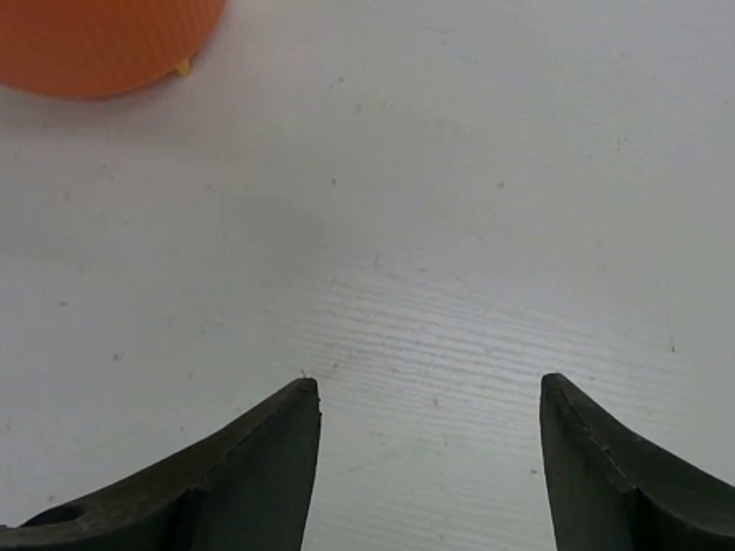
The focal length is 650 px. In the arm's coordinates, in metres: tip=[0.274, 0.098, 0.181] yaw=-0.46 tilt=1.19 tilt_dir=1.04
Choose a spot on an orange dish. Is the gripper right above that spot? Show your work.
Orange dish: at (56, 0)
Where the gripper would land: (384, 454)
Gap right in the picture ≈ -0.130 m
Gap up in the picture ≈ 0.152 m
Picture right, in the arm's axes = (cos(yaw), sin(yaw)) = (cos(-0.46), sin(-0.46)) = (0.896, -0.444)
Picture up, in the arm's axes = (-sin(yaw), cos(yaw)) = (0.444, 0.896)
Move = gap right · picture right + gap up · picture up = -0.130 · (0.896, -0.444) + 0.152 · (0.444, 0.896) = (-0.049, 0.194) m
Goal = tip + move = (0.274, 0.098) + (-0.049, 0.194) = (0.225, 0.292) m
Distance to move = √((-0.049)² + 0.194²) = 0.200 m
Lined up (within 0.02 m)? 0.200 ≥ 0.02, so no
